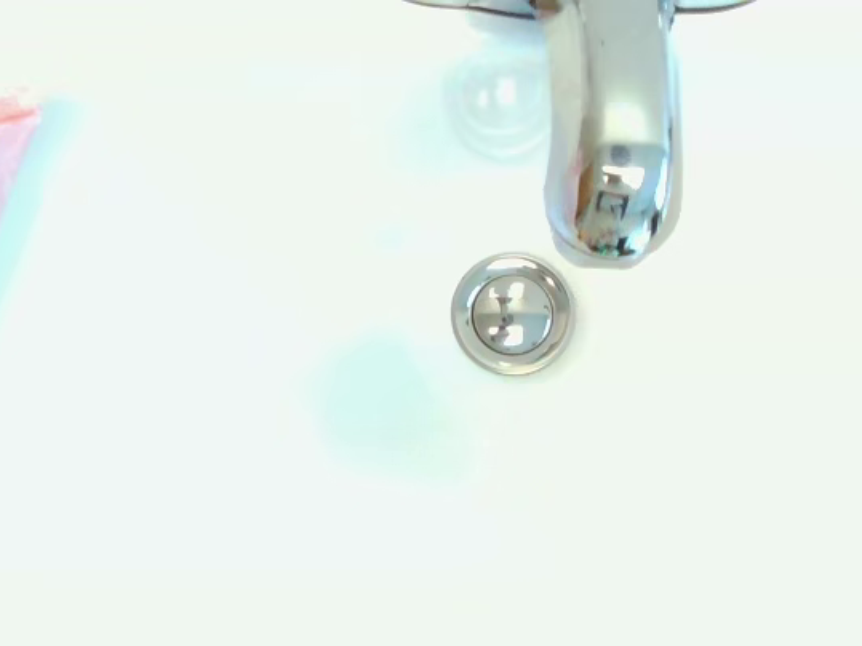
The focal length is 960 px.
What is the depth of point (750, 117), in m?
0.485
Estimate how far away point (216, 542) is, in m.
0.487
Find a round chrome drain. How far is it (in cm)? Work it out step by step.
Position in the image: (512, 303)
Opposite edges: (453, 315), (573, 315)
Span in the image = 573 - 453 = 120 px
Actual span ≈ 5.9 cm
Distance = focal length * actual span / span in the image = 960 * 5.9 / 120 = 47.2 cm
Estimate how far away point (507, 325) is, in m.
0.478
